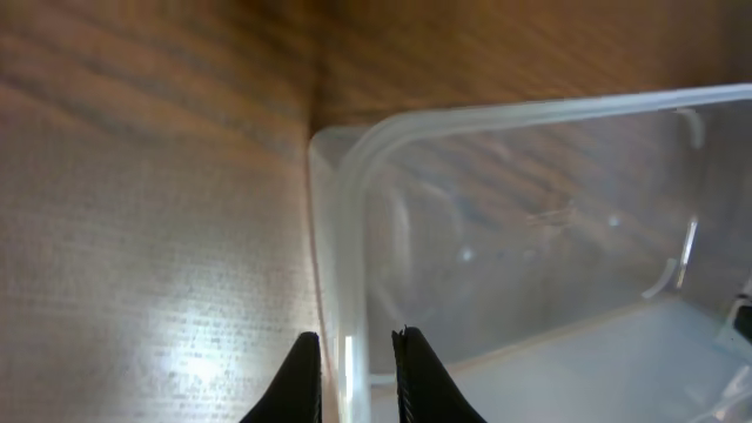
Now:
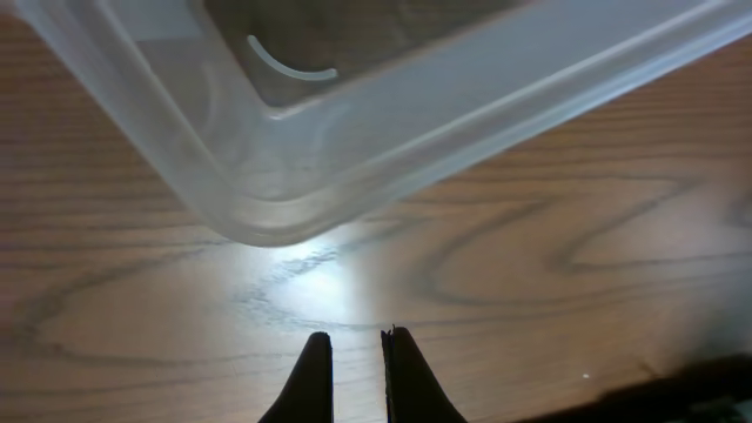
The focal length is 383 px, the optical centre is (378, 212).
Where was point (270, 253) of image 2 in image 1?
out of view
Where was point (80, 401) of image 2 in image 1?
out of view
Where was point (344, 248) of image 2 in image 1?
out of view
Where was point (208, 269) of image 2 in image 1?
out of view
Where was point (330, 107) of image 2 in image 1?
[382, 391]
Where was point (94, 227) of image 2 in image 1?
out of view
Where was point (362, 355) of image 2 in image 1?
out of view
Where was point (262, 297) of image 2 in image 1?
out of view
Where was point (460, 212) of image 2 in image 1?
out of view
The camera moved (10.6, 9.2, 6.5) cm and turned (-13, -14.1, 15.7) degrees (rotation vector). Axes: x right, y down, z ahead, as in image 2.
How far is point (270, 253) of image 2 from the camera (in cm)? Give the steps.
Match in image 1: out of view, so can't triangulate
Estimated depth ≈ 19.9 cm
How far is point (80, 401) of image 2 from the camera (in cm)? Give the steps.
Match in image 1: out of view, so can't triangulate
Estimated depth ≈ 20.9 cm
